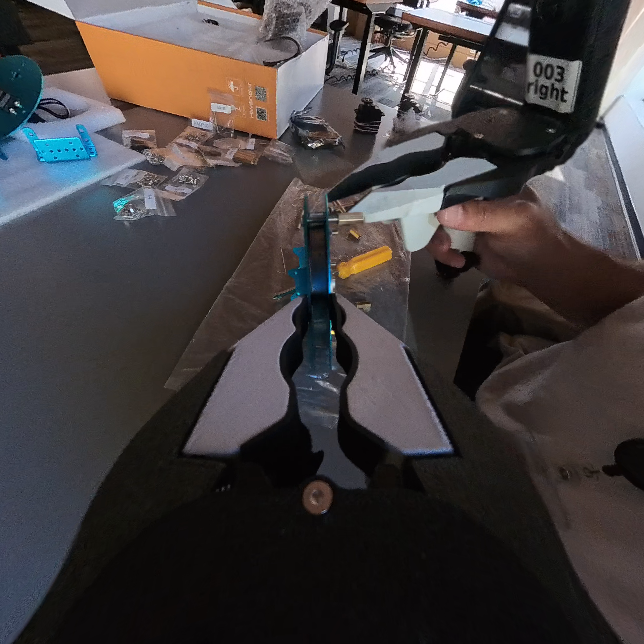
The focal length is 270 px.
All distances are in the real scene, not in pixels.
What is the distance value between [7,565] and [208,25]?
2.644 feet

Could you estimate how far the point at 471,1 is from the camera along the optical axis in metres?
2.712

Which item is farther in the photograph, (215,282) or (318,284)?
(215,282)

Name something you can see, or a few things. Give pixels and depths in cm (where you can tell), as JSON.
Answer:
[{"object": "clear plastic sheet", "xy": [244, 296]}, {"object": "metal standoff", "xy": [348, 218], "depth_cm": 16.9}, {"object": "yellow screwdriver handle", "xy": [364, 261], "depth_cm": 28.0}, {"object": "blue round disc assembly", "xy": [318, 265], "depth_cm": 13.6}]

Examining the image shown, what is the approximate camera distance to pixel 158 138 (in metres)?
0.392

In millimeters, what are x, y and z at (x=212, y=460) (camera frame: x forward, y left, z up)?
(62, 25, -31)

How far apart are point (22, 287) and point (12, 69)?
317mm

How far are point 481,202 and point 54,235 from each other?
15.05 inches

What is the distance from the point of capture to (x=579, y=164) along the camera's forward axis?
2734 mm

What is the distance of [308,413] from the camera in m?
0.202

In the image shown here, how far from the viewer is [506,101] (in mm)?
1272

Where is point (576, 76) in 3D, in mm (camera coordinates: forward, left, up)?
(162, -152, 147)

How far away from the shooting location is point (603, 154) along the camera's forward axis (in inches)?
118.89

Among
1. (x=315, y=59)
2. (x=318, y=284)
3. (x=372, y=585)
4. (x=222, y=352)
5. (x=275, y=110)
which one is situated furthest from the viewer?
(x=315, y=59)

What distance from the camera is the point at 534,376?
0.806ft

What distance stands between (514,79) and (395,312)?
1.741m

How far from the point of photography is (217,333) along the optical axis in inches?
8.97
